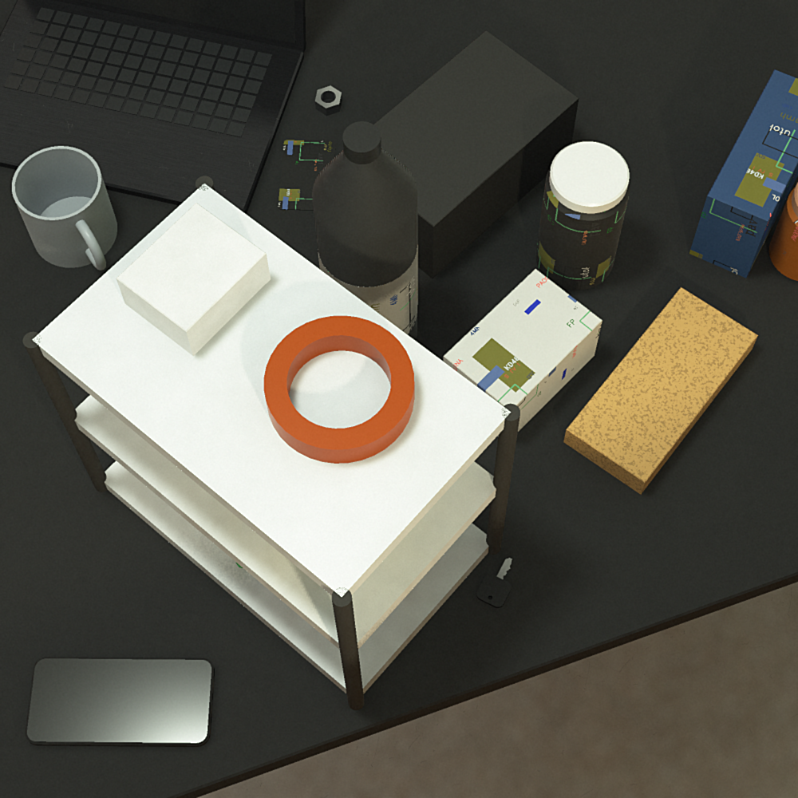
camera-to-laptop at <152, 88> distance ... 1.55 metres
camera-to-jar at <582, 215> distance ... 1.33 metres
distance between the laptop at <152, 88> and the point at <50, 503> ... 0.47 metres
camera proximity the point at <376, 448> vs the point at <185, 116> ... The point at <376, 448>
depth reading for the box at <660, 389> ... 1.37 metres
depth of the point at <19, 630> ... 1.30 metres
